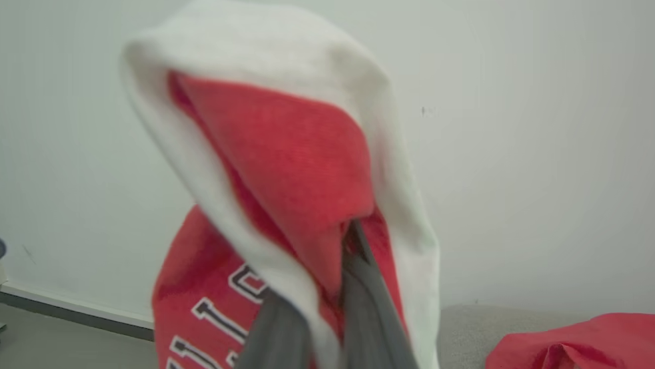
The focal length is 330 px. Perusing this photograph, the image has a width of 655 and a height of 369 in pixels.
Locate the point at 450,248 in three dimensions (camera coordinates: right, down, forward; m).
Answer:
(0.219, 0.114, 0.578)

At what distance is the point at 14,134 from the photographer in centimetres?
69.1

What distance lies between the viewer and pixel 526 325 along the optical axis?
1.324ft

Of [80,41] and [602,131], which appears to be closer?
[602,131]

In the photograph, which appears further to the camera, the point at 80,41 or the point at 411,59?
the point at 80,41

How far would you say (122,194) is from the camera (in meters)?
0.680

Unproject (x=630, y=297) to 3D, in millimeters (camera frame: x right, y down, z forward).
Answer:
(531, 198, 537)

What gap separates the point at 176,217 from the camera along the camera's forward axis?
0.669 metres

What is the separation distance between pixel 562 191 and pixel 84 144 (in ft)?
2.939

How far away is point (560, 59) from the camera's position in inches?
18.21

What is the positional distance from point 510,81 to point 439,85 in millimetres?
105

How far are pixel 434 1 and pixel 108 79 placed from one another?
0.591 meters

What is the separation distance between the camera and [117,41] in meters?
0.579

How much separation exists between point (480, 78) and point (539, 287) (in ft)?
1.261

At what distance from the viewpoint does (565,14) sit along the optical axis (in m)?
0.445

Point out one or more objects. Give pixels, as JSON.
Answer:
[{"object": "jersey", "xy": [282, 152]}]

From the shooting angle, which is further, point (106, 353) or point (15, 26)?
point (106, 353)

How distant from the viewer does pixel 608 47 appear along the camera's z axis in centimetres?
44.5
